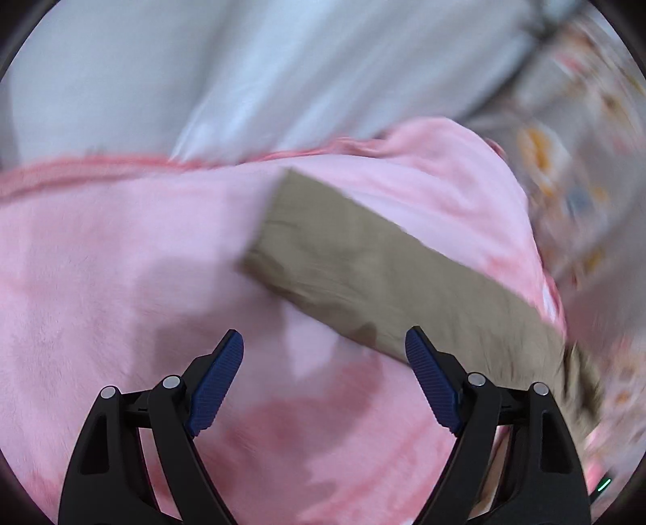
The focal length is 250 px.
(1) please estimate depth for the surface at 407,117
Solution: About 30.8 centimeters
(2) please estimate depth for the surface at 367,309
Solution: About 15.2 centimeters
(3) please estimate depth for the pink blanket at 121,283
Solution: About 10.5 centimeters
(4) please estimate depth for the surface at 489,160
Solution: About 32.4 centimeters
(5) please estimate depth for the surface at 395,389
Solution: About 14.9 centimeters
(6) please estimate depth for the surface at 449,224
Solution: About 28.2 centimeters
